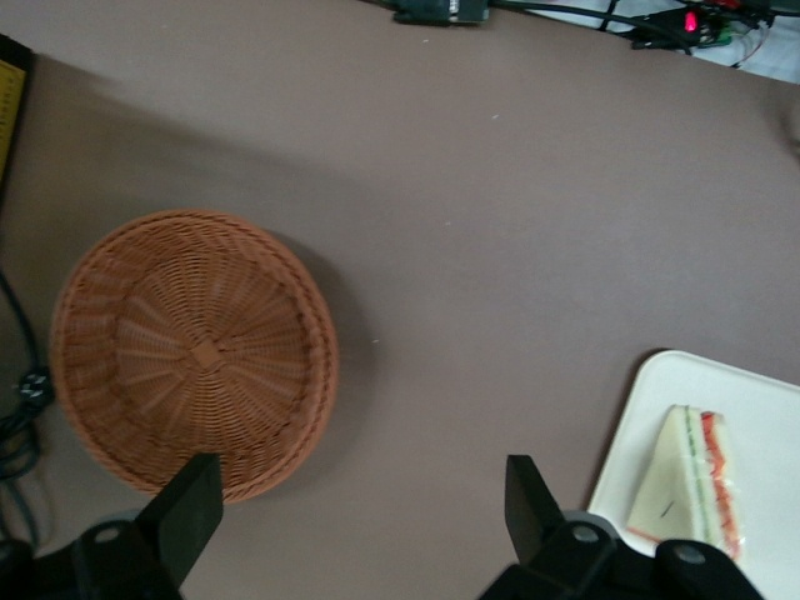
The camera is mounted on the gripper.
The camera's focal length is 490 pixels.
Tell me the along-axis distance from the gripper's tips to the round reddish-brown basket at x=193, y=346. 340 mm
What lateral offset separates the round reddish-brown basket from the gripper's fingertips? left by 206 mm
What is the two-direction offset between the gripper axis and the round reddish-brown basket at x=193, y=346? left by 206 mm, down by 46 mm
